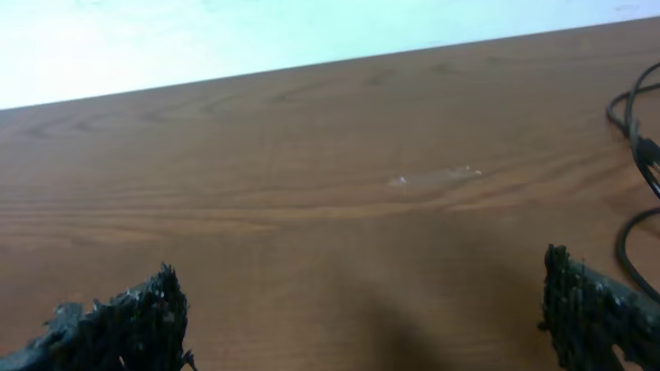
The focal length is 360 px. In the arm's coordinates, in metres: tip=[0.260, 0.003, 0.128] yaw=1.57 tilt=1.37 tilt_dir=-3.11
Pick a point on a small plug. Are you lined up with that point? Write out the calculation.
Small plug: pixel (651, 152)
Going straight down, the gripper lands: below the picture
Offset right in the picture ≈ 0.241 m
Offset up in the picture ≈ 0.204 m
Picture right, in the arm's axes = (cos(yaw), sin(yaw)) = (cos(1.57), sin(1.57)) = (0.001, 1.000)
Picture up, in the arm's axes = (-sin(yaw), cos(yaw)) = (-1.000, 0.001)
Move = offset right × picture right + offset up × picture up = 0.241 × (0.001, 1.000) + 0.204 × (-1.000, 0.001) = (-0.204, 0.241) m
Goal = tip + move = (0.260, 0.003) + (-0.204, 0.241) = (0.056, 0.244) m
Length of the move = √((-0.204)² + 0.241²) = 0.316 m
Lined up (within 0.02 m)? 0.316 ≥ 0.02, so no
